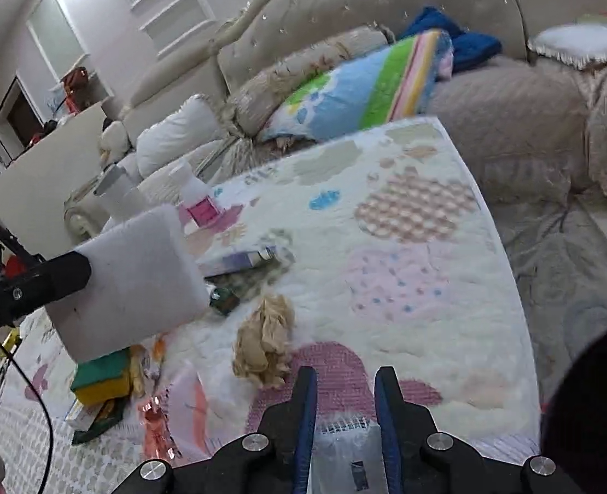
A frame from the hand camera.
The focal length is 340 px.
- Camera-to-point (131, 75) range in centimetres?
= 188.1
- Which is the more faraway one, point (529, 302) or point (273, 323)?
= point (529, 302)
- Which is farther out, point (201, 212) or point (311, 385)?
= point (201, 212)
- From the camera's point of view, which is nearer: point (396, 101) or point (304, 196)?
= point (304, 196)
